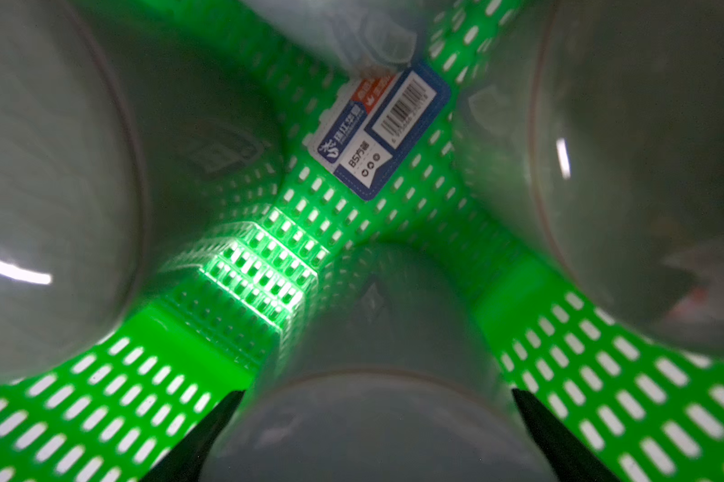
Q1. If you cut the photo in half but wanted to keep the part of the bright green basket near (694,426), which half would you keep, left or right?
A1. Right

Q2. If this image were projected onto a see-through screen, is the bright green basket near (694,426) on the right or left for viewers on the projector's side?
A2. Right

